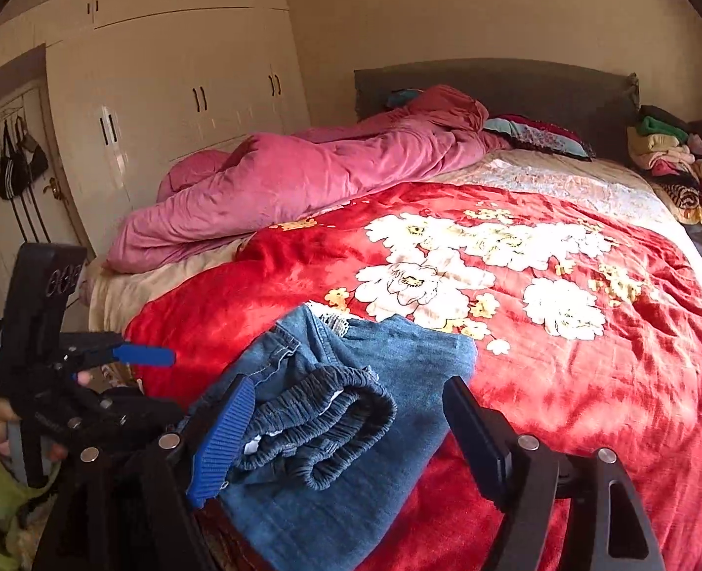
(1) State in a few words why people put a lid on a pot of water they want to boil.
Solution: To trap heat
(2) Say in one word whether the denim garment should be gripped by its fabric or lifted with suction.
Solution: Fabric
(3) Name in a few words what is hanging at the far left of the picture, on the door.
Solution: Black bags with long straps
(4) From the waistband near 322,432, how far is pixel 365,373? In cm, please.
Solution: 4.9 cm
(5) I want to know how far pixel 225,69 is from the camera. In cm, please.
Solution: 192.1 cm
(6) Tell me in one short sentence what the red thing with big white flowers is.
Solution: It is a floral blanket spread over the bed.
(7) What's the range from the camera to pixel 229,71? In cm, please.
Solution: 195.5 cm
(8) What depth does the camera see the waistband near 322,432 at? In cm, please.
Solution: 18.1 cm
